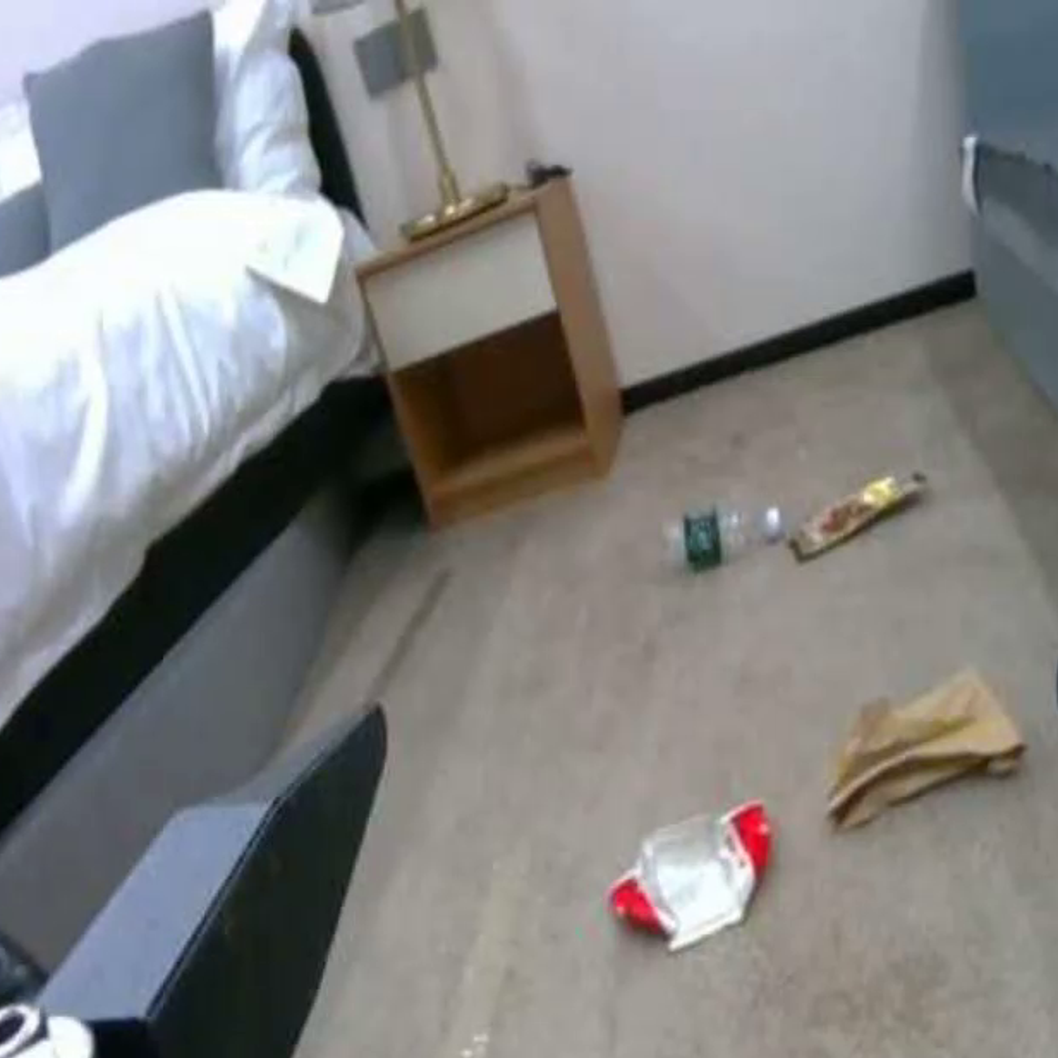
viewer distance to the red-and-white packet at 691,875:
77.4 centimeters
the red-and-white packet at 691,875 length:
15.5 centimeters
